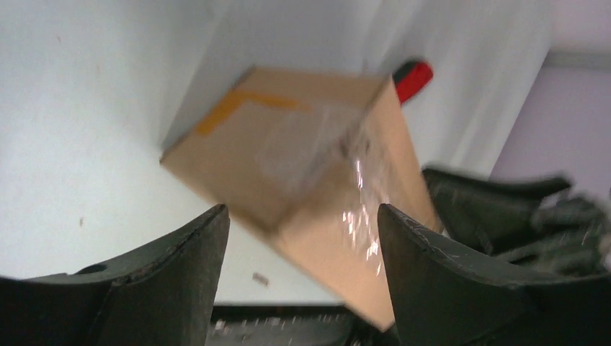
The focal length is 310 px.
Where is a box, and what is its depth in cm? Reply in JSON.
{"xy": [257, 160], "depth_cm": 16.0}
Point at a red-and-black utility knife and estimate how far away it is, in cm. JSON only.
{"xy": [412, 76], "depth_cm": 33.4}
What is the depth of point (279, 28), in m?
0.230
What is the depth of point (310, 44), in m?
0.254
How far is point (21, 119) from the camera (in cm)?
15.1
